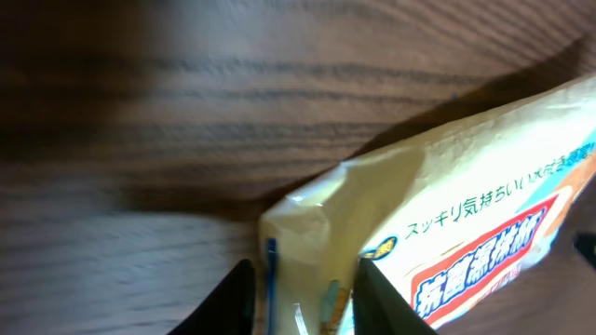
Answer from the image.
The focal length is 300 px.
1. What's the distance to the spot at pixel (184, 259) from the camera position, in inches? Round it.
4
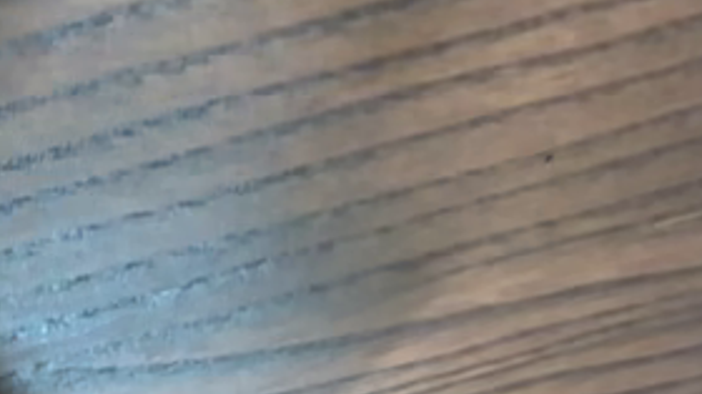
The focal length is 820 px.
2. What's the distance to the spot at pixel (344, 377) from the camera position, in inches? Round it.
6
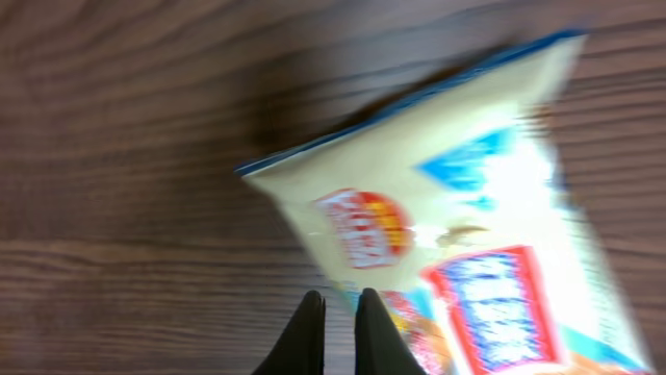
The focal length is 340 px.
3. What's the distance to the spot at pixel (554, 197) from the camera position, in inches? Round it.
6
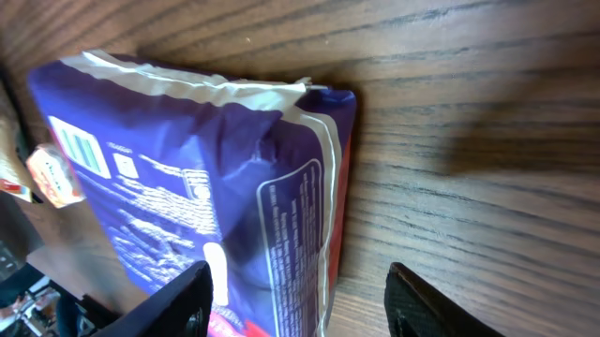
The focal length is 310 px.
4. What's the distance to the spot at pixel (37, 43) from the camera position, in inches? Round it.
8
